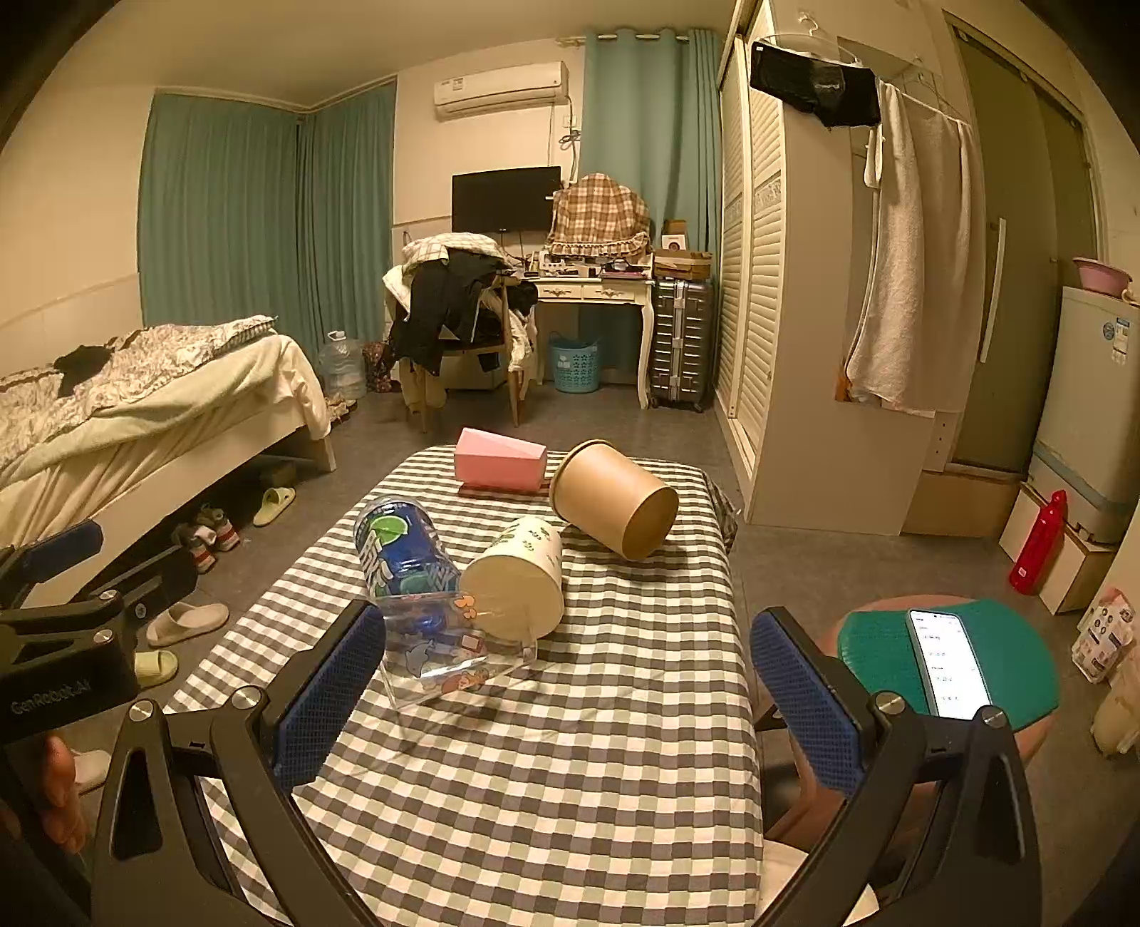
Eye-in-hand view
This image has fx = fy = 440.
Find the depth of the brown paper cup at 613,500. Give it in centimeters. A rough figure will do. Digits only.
35
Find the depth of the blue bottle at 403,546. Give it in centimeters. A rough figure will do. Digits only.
29
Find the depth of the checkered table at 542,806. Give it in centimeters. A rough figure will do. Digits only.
18
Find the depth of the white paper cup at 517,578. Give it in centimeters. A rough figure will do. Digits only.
27
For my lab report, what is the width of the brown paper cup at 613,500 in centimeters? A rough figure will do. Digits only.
7
